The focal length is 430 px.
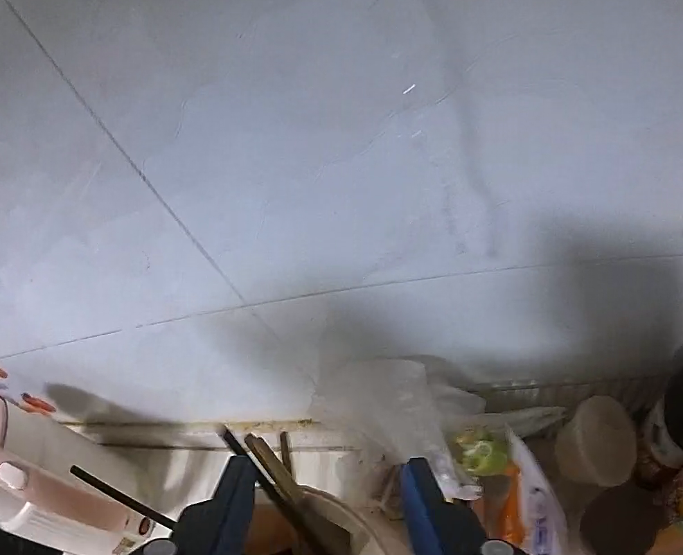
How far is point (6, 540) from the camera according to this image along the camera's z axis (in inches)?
15.33

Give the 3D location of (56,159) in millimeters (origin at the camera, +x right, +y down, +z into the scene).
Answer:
(-148, -70, 185)

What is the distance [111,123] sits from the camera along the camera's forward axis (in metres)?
0.172

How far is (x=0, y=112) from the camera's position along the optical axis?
0.516 feet

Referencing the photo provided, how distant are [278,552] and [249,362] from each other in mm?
158

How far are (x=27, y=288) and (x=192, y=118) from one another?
0.724 ft

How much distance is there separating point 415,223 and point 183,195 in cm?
11.8

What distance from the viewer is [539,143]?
16.8cm

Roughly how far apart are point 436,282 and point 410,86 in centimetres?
12.1

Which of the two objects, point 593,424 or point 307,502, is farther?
point 593,424

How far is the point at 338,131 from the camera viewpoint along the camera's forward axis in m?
0.177

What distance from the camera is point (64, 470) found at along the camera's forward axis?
1.109ft

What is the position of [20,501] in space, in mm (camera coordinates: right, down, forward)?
(-309, 196, 278)

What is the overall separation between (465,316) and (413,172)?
0.373 ft

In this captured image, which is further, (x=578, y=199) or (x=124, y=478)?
(x=124, y=478)

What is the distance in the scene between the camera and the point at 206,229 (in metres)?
0.225

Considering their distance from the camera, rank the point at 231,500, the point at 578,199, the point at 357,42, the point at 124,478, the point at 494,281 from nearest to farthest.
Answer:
the point at 231,500
the point at 357,42
the point at 578,199
the point at 494,281
the point at 124,478

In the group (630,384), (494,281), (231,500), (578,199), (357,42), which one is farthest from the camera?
(630,384)

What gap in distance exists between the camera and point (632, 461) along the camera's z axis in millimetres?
268

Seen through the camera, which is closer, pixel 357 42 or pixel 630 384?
pixel 357 42

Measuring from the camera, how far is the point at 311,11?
13.6 centimetres

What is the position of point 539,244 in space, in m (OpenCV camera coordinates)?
(0.106, -0.021, 0.212)

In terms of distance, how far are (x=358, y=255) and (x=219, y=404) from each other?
25.5 centimetres
